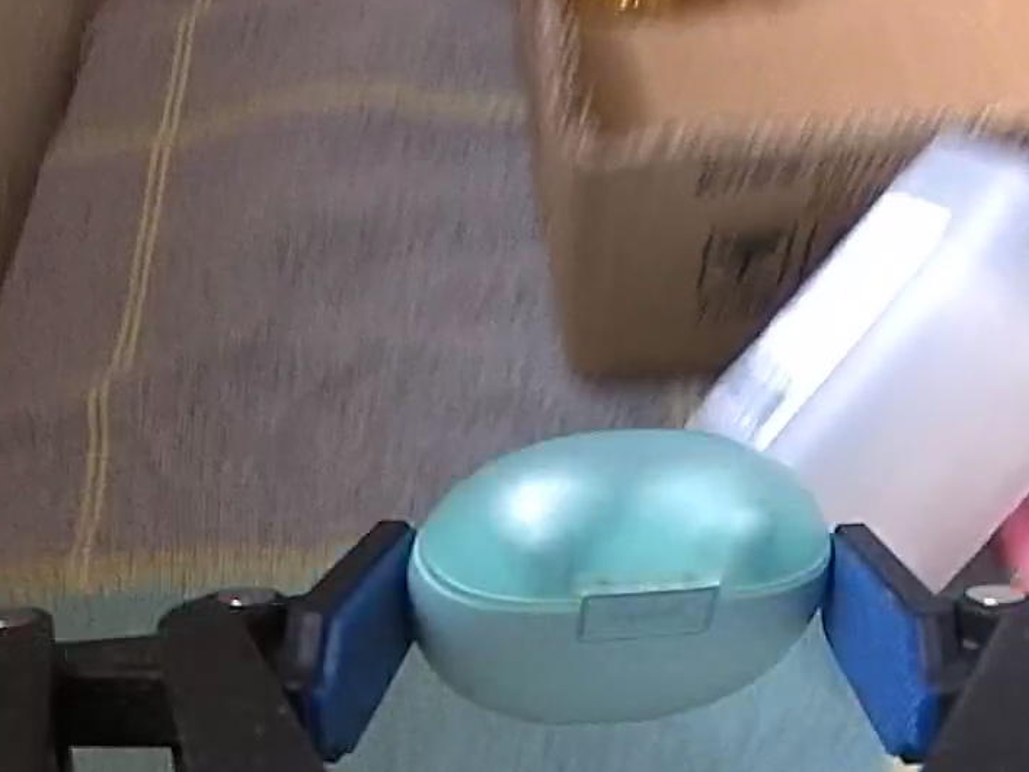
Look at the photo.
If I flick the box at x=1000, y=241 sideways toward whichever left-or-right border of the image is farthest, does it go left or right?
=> Left
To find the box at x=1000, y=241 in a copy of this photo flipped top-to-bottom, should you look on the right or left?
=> Right
